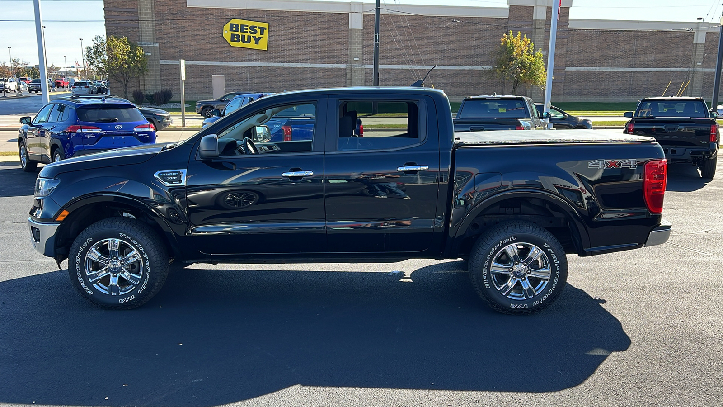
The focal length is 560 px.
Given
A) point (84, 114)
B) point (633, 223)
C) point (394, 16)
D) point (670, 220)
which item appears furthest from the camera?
point (394, 16)

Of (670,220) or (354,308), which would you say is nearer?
(354,308)

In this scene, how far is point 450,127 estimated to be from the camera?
4914 millimetres

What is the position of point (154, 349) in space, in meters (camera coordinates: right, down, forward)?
(-1.56, 1.10, 4.23)

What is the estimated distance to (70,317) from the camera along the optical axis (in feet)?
15.8

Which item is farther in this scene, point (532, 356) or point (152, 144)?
point (152, 144)

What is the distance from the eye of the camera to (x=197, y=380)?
375 cm

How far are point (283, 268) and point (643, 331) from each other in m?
3.68

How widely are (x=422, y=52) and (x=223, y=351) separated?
1718 inches

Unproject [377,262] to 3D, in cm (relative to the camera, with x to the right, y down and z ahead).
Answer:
(15, 53, 507)

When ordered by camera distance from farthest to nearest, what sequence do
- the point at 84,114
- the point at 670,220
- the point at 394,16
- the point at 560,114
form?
the point at 394,16 > the point at 560,114 > the point at 84,114 > the point at 670,220

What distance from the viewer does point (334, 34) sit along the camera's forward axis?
145 feet

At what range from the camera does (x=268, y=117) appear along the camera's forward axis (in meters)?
5.11

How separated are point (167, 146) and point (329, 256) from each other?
1.79 metres

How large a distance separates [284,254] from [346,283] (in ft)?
3.40

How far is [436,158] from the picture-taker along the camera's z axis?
189 inches

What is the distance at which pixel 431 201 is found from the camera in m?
4.82

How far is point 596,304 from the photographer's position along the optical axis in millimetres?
5172

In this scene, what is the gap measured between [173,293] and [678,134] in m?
11.0

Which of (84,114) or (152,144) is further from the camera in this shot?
(84,114)

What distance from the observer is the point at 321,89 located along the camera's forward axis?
5.19 meters

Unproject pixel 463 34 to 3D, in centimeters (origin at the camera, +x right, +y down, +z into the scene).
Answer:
(831, -1374, 4538)

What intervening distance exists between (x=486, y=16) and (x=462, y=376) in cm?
4570
